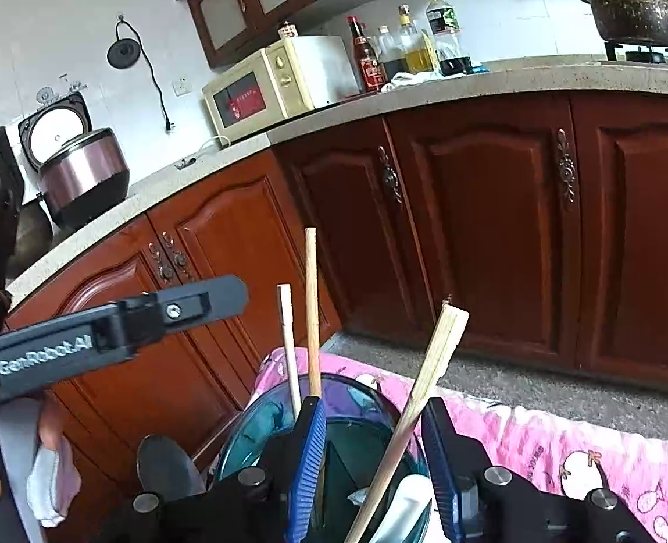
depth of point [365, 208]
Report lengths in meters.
0.930 m.

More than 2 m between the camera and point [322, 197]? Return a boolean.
False

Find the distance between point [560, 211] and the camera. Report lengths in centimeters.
61.0 cm.

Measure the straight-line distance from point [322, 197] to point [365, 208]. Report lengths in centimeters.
14.7 cm.

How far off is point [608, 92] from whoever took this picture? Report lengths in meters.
0.428 m.

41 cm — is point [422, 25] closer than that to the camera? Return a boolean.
False

